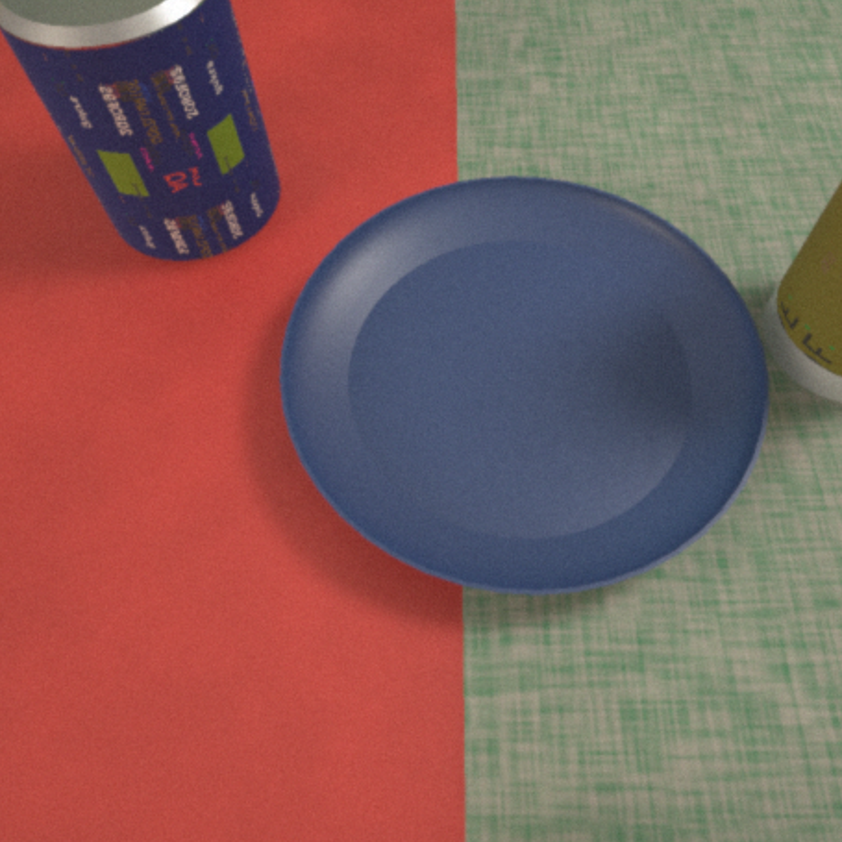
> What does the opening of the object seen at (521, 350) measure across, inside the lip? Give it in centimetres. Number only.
17.0
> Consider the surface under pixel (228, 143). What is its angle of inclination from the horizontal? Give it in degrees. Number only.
90
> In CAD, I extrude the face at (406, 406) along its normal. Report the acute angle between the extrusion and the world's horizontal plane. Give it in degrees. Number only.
90
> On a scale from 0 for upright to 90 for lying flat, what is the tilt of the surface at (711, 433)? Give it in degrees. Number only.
63
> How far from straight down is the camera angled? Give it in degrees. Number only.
27
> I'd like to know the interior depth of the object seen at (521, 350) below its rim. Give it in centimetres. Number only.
1.5
